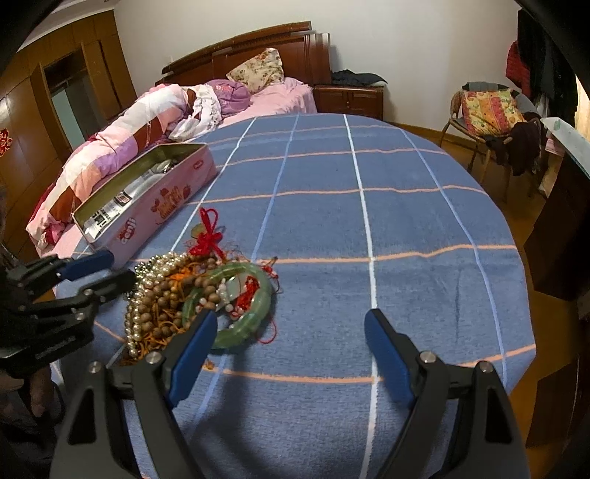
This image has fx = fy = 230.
**What is the distance between the camera and pixel (391, 288) (millimetres)? Answer in a sentence.**
Looking through the camera, pixel (391, 288) is about 139 mm away.

**what is distance between pixel (187, 202) and pixel (356, 126)
Answer in millimetres. Answer in a sentence.**
As the crow flies, pixel (187, 202) to pixel (356, 126) is 286 mm.

**Which one is less deep in the scene, pixel (350, 98) or pixel (187, 202)? Answer in a sentence.**
In the depth comparison of pixel (350, 98) and pixel (187, 202), the closer one is pixel (187, 202).

**Which of the two, pixel (475, 177) or pixel (356, 126), is further from the camera? Answer in a sentence.**
Between pixel (356, 126) and pixel (475, 177), the one that lies farther from the camera is pixel (475, 177).

**How far is it from pixel (350, 98) over to pixel (391, 288) (millimetres)? Answer in a sentence.**
Pixel (350, 98) and pixel (391, 288) are 1681 mm apart.

**How much farther from the viewer is pixel (327, 130) than pixel (290, 207) (millimetres)? Answer in a sentence.**
Pixel (327, 130) sits deeper in the scene than pixel (290, 207), by 108 mm.

